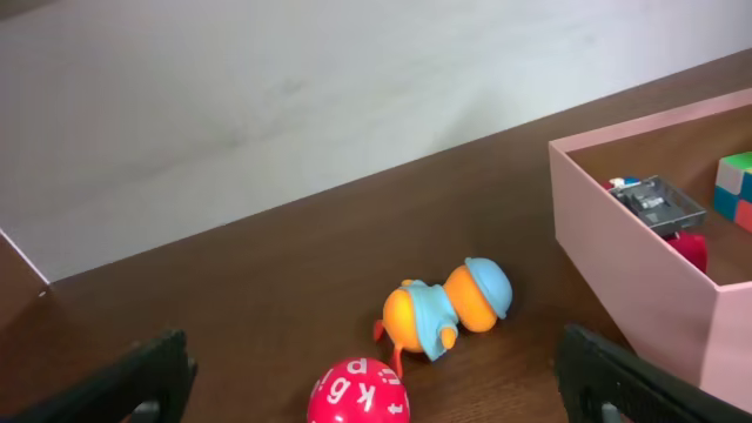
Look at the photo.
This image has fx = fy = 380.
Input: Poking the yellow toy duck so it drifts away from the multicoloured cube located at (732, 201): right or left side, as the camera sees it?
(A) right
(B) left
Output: A
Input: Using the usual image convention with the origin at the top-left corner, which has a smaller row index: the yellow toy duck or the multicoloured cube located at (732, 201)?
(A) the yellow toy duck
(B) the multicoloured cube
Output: B
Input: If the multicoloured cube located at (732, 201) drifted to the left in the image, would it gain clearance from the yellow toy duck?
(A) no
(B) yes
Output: A
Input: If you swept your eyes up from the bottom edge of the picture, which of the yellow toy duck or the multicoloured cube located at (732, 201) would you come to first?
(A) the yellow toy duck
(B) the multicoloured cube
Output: A
